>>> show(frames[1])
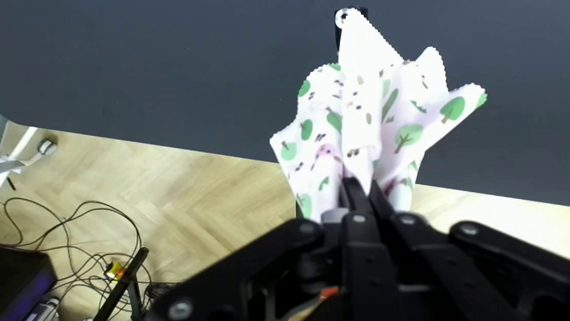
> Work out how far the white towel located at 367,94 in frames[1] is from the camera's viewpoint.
16.9 centimeters
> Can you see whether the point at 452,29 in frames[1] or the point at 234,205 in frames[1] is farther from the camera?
The point at 234,205 in frames[1]
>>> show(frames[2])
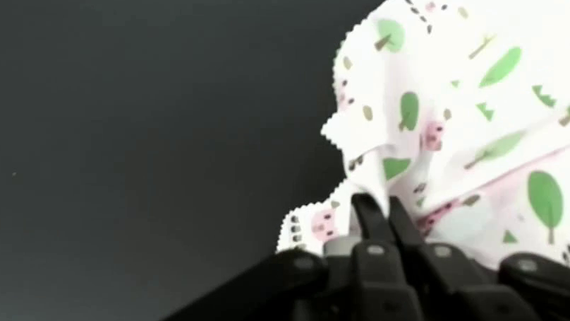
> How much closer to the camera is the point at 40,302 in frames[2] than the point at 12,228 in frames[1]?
181.1 centimeters
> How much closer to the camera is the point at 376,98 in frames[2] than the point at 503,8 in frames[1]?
32.8 centimeters
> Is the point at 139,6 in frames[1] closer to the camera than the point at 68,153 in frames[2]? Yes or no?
No
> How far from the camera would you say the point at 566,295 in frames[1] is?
9.5 centimeters
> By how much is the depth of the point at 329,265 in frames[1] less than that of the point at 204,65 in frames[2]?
11.0 centimeters
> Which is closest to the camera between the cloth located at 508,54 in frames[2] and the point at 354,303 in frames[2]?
The point at 354,303 in frames[2]
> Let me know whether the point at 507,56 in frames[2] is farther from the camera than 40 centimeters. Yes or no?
No
